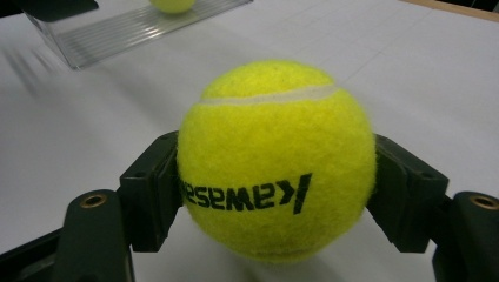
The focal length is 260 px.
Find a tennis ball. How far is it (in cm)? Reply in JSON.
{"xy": [275, 156], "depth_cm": 5.1}
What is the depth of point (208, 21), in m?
0.31
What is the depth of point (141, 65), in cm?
24.2
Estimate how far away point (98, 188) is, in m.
0.15
